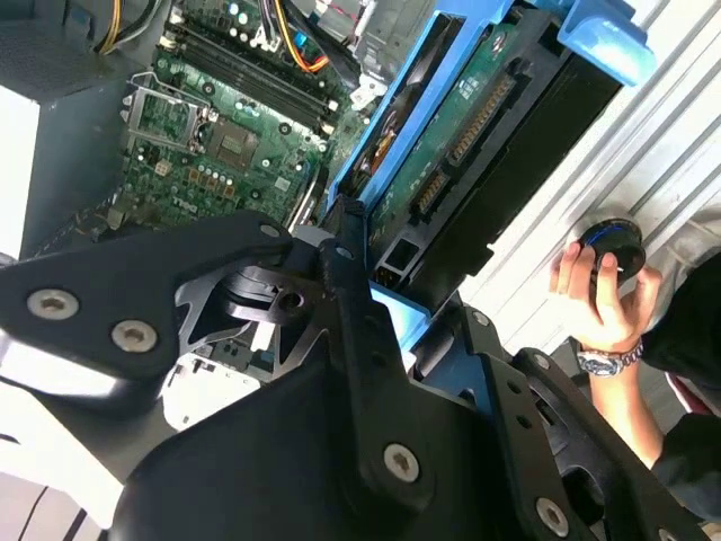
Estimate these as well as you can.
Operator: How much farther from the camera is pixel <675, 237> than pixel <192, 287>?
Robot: My estimate is 0.616 m.
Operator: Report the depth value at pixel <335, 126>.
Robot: Estimated at 0.410 m.
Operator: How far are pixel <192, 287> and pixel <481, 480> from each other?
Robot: roughly 0.063 m
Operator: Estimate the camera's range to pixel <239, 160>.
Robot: Somewhere near 0.432 m.
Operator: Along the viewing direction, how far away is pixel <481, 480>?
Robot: Looks like 0.075 m.
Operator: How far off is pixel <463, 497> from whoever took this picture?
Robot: Roughly 0.070 m.
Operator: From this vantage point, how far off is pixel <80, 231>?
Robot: 0.403 m.
